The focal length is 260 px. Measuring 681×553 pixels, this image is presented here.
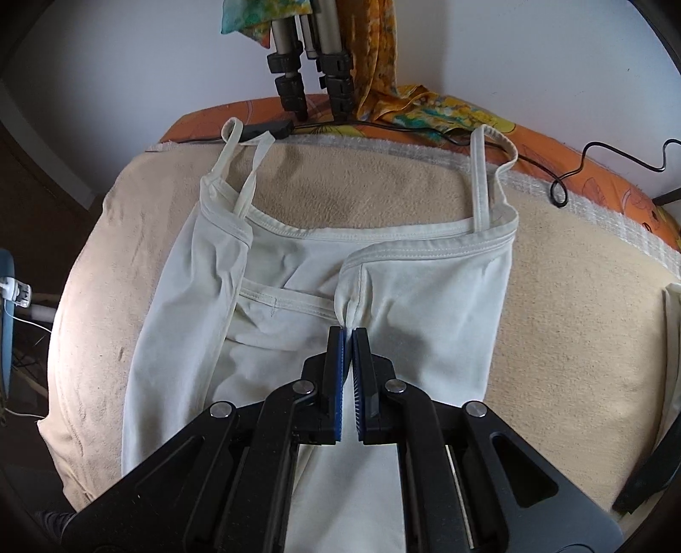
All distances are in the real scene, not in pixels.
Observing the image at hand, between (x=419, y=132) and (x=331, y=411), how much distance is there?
8.57 inches

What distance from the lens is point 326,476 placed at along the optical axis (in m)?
0.115

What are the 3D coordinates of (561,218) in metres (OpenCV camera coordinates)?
(0.169, -0.043, 0.145)

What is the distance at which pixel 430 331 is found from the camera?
0.122m

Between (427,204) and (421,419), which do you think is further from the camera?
(427,204)

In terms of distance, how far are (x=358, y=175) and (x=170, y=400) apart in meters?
0.205

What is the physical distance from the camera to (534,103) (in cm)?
16.3

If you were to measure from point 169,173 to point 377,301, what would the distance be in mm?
280

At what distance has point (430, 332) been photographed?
121mm

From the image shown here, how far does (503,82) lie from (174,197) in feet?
1.137

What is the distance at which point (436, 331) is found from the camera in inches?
4.78

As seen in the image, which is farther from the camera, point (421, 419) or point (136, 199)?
point (136, 199)

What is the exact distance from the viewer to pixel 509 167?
168 mm

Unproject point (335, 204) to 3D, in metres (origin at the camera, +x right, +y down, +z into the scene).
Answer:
(-0.003, -0.047, 0.174)

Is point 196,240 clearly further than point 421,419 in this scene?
Yes

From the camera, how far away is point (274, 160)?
0.199 meters

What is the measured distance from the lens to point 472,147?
167 millimetres

